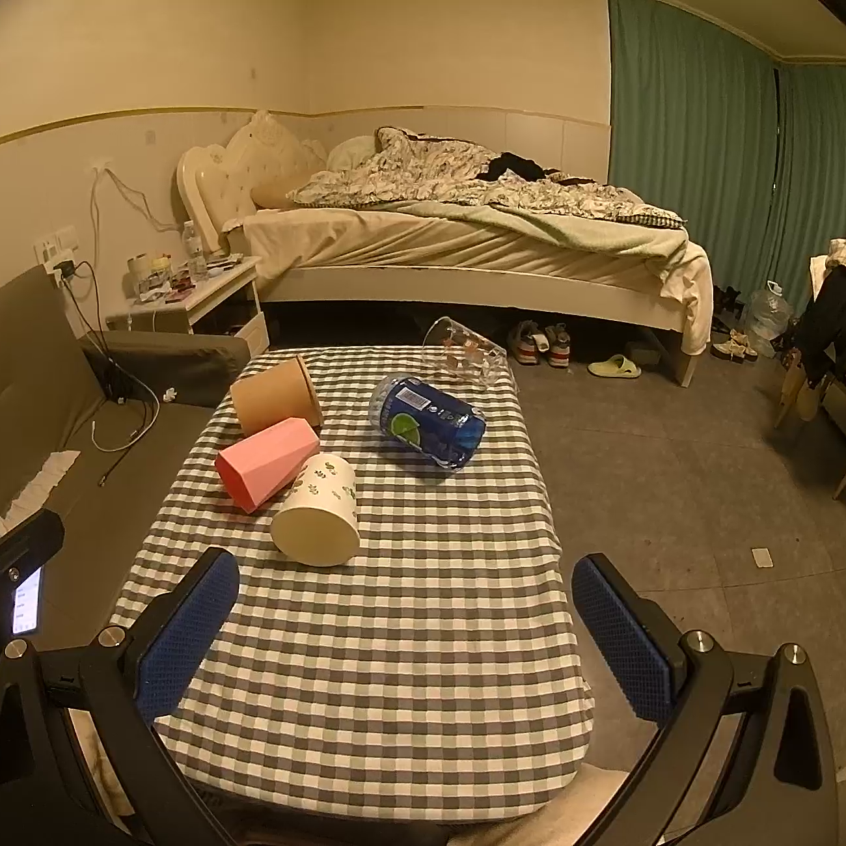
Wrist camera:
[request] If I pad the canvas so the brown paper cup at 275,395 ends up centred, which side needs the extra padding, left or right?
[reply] Left.
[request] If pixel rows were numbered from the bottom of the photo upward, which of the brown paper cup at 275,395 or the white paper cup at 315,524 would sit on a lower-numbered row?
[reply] The white paper cup.
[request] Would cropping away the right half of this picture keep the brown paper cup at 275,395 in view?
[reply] Yes.
